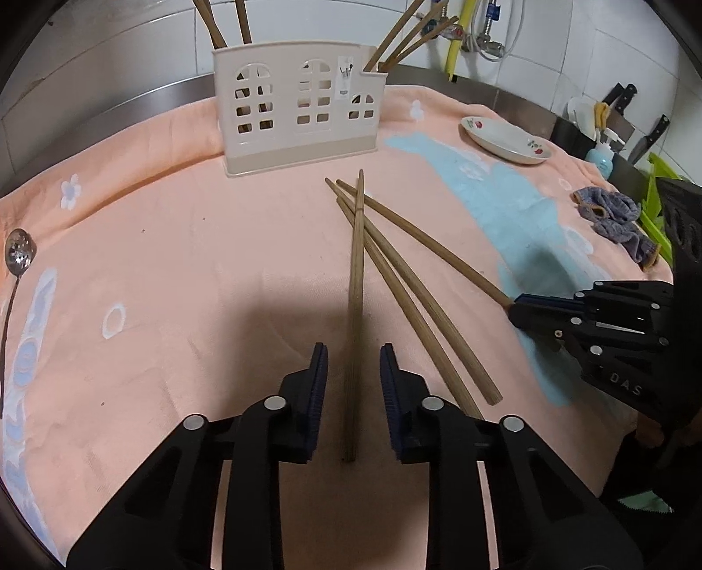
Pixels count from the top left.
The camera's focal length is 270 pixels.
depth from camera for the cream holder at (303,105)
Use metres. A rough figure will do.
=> About 0.23m
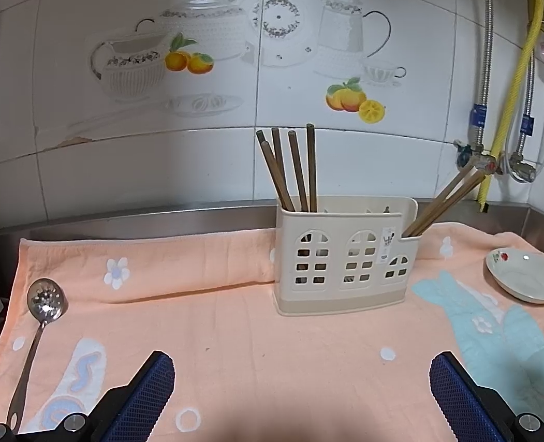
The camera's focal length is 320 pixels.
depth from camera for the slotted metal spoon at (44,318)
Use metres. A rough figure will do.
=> About 0.35m
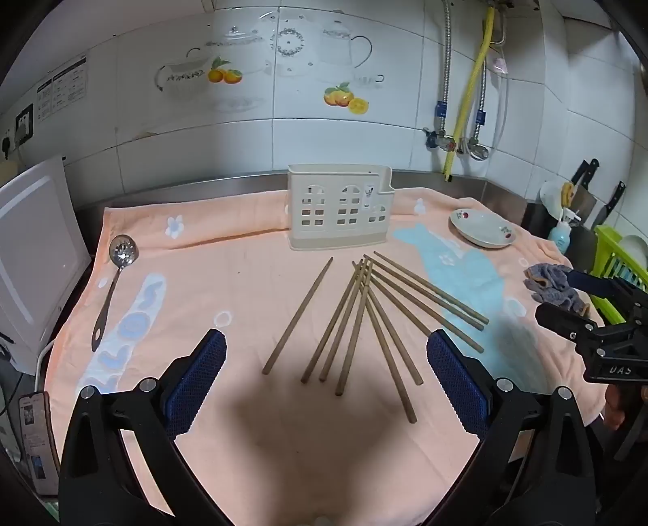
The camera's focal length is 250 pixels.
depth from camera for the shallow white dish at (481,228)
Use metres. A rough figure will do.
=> About 0.56m
